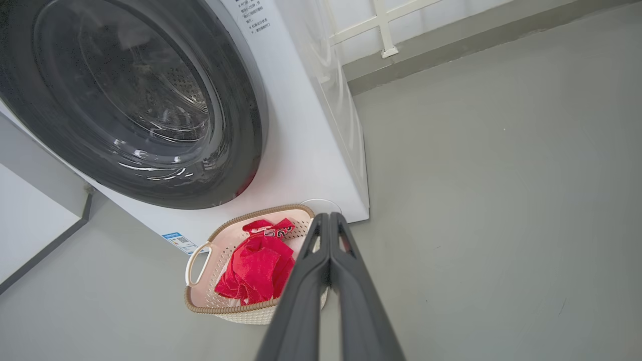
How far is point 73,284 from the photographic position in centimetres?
104.6

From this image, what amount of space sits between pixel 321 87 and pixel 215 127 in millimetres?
199

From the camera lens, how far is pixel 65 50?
39.5 centimetres

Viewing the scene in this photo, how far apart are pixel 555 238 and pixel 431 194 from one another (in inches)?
9.77

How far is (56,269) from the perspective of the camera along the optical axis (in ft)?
4.056

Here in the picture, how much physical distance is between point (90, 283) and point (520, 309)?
1.423m

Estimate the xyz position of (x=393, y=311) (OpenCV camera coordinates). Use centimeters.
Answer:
(13.5, 21.0, 46.2)

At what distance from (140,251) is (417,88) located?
130.2 centimetres

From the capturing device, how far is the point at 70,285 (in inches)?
41.56

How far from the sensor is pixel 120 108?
1.640 ft

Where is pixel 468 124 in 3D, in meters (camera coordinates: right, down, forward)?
(0.435, -0.221, 0.728)

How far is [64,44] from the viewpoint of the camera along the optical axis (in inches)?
15.22

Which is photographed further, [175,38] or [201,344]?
[201,344]

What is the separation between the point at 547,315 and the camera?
363mm

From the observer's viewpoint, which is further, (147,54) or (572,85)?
(572,85)

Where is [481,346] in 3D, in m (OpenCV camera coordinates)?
(0.247, 0.227, 0.372)

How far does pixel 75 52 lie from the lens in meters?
0.406

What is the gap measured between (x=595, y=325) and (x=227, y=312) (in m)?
0.576

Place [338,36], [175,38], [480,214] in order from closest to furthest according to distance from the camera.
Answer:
[175,38] → [480,214] → [338,36]

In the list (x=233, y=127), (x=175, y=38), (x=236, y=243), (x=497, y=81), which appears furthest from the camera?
(x=497, y=81)

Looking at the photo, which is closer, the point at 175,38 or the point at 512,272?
the point at 175,38

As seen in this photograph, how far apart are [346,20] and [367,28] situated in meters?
0.111

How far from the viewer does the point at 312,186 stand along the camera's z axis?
535mm
